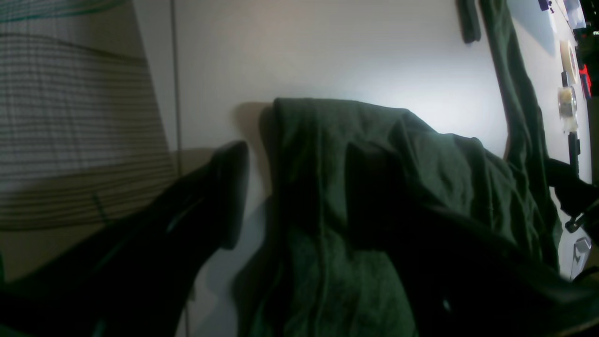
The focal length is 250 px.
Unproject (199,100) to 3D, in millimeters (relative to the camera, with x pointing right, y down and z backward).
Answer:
(-46, -31, -112)

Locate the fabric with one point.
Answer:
(421, 169)

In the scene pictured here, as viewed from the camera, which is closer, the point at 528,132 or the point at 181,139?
the point at 181,139

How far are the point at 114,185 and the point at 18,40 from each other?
54 millimetres

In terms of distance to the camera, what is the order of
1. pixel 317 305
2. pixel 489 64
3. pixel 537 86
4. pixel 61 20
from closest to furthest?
pixel 61 20 < pixel 317 305 < pixel 489 64 < pixel 537 86

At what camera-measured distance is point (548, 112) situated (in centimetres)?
49.4

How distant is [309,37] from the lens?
5.80 inches

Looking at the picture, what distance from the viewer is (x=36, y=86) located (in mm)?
82

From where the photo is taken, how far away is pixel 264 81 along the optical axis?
0.428 ft

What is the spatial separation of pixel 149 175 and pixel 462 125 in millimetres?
277

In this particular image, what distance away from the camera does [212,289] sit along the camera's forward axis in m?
0.113

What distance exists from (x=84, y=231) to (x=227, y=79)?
8.2 centimetres

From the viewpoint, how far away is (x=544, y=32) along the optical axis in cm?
50.2

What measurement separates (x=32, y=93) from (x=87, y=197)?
1.49 inches

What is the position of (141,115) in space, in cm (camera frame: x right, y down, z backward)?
(-6.4, -2.2, -9.9)

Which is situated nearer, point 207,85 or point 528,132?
point 207,85

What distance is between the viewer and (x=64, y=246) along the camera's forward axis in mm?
85

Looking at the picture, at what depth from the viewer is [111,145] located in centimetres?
9.3
